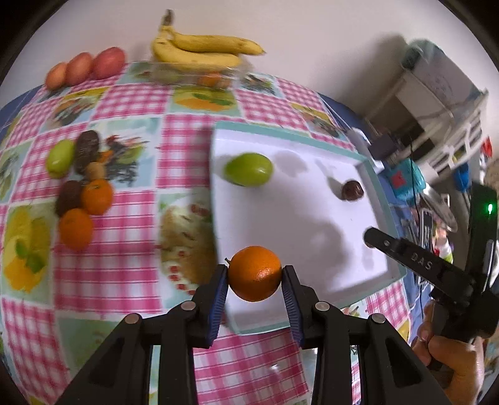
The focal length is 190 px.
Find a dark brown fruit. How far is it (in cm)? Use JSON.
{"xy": [352, 192], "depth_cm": 24.7}
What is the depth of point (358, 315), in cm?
20.3
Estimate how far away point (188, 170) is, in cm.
20.5
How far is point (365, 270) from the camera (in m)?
0.23
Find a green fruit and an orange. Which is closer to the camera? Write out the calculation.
Green fruit: at (248, 169), depth ≈ 19.1 cm
Orange: at (255, 272), depth ≈ 10.5 cm
Depths: 10.5 < 19.1
Closer: orange
